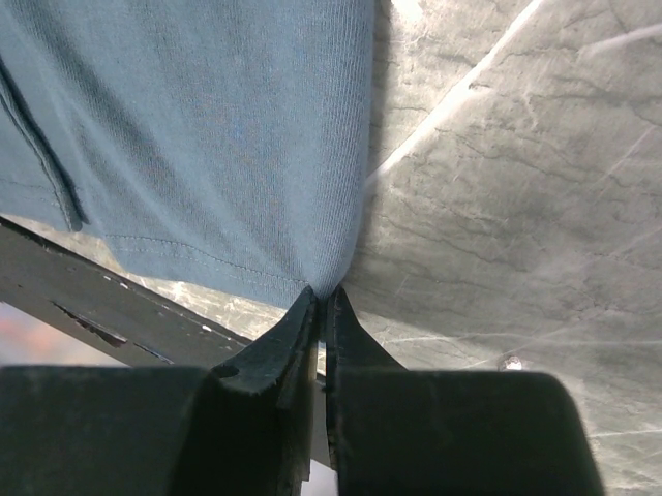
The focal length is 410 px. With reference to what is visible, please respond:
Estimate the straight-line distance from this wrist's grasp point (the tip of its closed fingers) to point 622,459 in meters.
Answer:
0.13

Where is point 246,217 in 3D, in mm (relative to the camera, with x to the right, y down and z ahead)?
(-30, -9, 132)

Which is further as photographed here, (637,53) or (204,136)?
(204,136)

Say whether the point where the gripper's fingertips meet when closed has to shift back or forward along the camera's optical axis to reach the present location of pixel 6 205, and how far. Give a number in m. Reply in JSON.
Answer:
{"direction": "forward", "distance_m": 0.045}

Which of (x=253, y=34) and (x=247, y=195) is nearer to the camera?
(x=253, y=34)

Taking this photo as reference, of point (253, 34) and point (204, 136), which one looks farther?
point (204, 136)

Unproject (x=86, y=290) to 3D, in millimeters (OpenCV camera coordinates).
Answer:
(-151, 27, 241)

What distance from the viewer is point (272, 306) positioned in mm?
174

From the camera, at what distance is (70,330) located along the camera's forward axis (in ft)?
0.97

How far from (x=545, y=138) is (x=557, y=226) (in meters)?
0.02

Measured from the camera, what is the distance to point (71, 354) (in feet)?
1.16

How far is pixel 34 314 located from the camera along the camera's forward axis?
30.8 centimetres

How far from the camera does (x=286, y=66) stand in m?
0.09

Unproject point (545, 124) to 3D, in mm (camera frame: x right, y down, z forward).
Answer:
(42, -25, 82)

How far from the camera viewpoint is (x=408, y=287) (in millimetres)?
133

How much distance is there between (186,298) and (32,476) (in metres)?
0.18

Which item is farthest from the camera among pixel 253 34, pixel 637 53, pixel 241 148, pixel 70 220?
pixel 70 220

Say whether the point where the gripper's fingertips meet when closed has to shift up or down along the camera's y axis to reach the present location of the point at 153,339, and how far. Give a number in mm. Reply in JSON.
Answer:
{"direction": "down", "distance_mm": 39}

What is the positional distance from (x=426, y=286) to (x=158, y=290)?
145 millimetres

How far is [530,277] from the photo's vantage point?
0.11 m

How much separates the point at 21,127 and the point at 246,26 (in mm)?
108

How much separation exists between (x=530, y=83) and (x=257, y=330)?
157 mm

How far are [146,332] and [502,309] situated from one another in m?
0.21

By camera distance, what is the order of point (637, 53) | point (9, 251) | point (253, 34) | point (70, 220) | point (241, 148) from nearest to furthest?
1. point (637, 53)
2. point (253, 34)
3. point (241, 148)
4. point (70, 220)
5. point (9, 251)

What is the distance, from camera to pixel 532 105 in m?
0.08

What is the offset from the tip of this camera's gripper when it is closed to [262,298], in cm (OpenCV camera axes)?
(-2.6, 0.2, 1.4)

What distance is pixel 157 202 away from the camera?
0.14m
